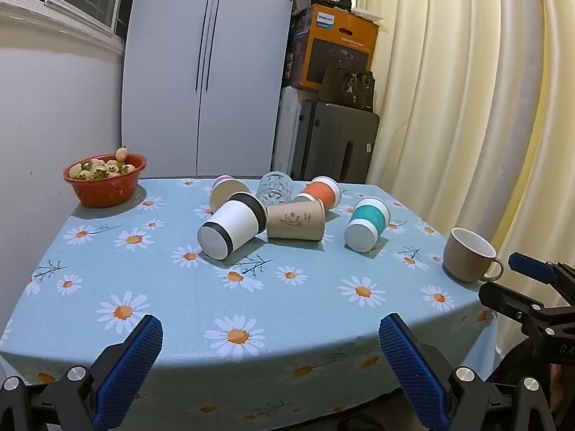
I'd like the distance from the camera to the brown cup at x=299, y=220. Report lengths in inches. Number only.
16.4

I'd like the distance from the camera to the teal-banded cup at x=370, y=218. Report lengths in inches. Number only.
17.0

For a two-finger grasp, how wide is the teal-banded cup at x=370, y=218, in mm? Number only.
60

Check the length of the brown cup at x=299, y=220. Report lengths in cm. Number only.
8.8

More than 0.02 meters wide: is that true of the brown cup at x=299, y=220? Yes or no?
yes

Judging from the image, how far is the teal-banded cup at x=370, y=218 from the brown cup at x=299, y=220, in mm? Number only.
123

